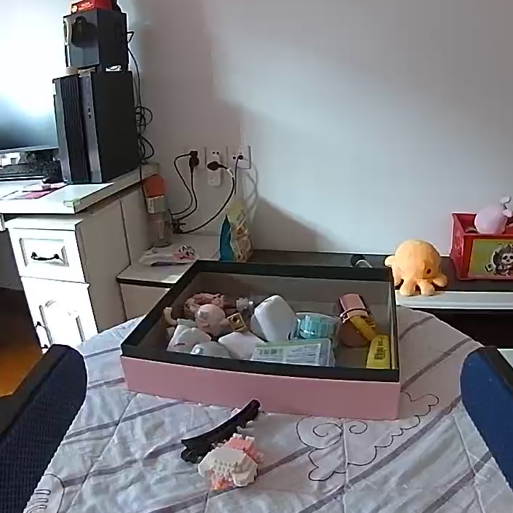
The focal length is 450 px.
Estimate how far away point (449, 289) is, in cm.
129.9
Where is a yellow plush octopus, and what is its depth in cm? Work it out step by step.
Position in the image: (414, 265)
Edges: (404, 241), (427, 295)
Apparent size = sqrt((427 - 404)**2 + (295 - 241)**2) = 59 px
True size ~ 18.1 cm
Depth = focal length * true size / apparent size = 450 * 18.1 / 59 = 138.1 cm
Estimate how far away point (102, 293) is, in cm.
135.1
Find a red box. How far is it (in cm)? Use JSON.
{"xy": [506, 255], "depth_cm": 130.3}
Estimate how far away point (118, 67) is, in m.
1.480
